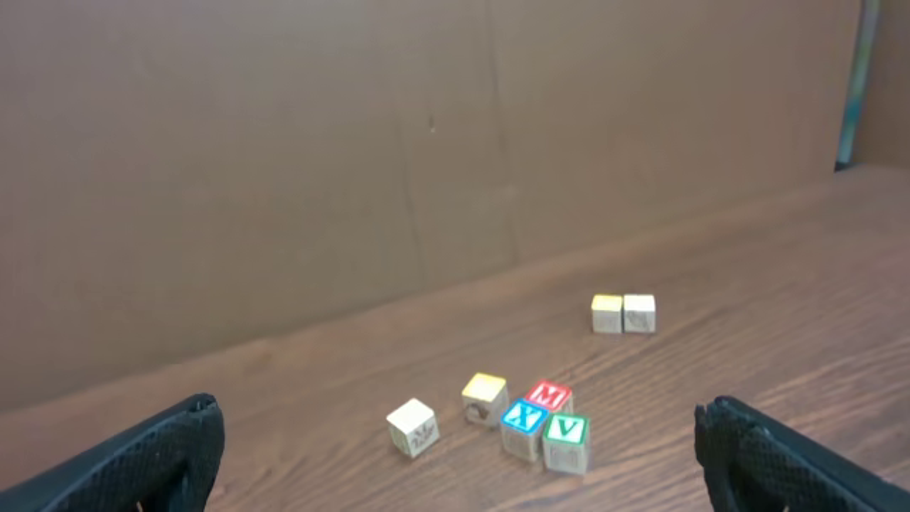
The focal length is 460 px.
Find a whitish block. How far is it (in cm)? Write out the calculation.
Location: (413, 420)
Endpoints: (400, 408), (427, 447)
Size in the image = sqrt((427 - 400)**2 + (447 - 408)**2) = 47 px
Real size ~ 3.8 cm
Depth = focal length * real size / size in the image = 460 * 3.8 / 47 = 37.2 cm
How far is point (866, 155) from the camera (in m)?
0.896
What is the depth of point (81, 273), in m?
0.552
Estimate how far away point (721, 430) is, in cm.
8.0
